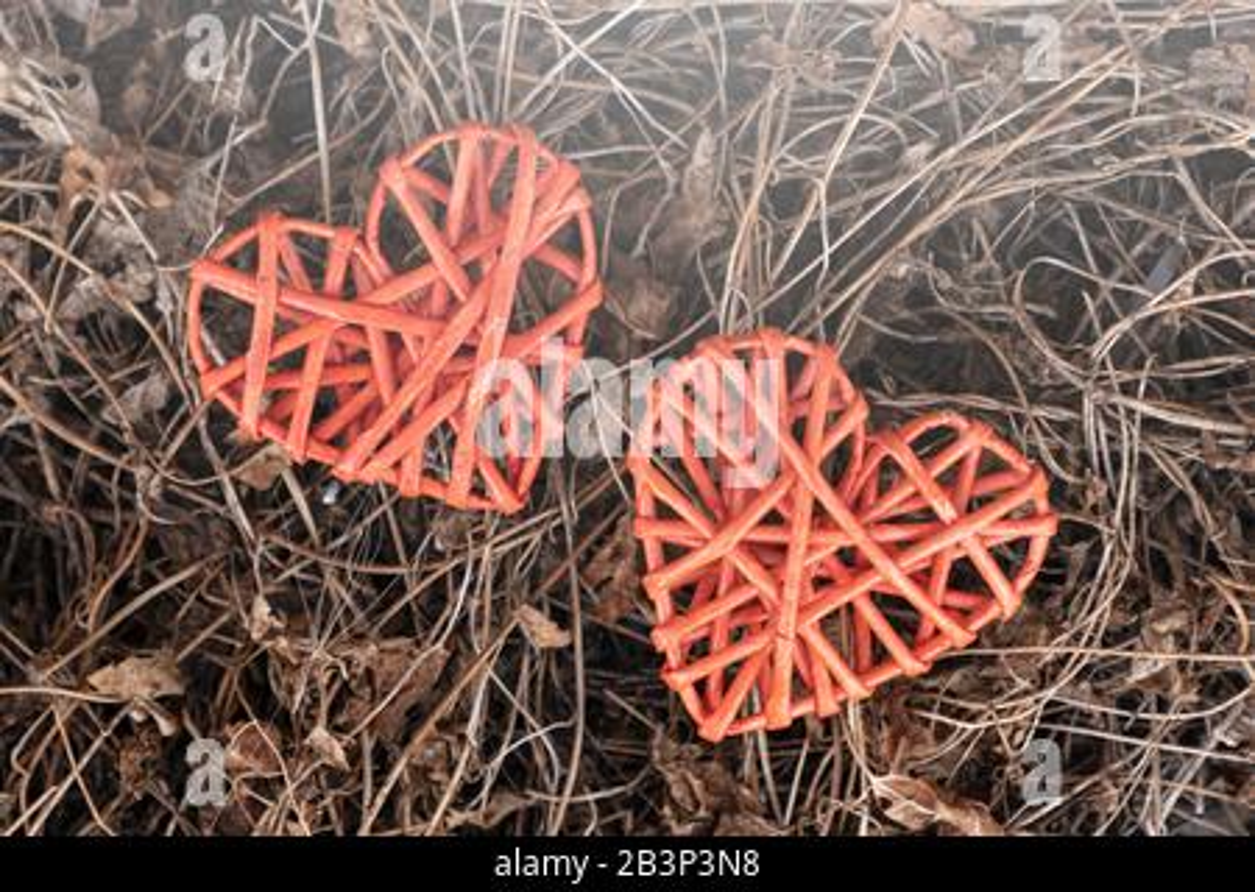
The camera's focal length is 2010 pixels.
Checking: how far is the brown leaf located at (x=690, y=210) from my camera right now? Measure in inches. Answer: 12
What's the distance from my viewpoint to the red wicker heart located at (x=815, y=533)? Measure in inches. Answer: 11
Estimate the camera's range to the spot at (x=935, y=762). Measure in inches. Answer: 13
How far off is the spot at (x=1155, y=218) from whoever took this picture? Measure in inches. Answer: 12
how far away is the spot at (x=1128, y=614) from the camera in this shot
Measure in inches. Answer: 13
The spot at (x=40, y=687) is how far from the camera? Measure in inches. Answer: 13
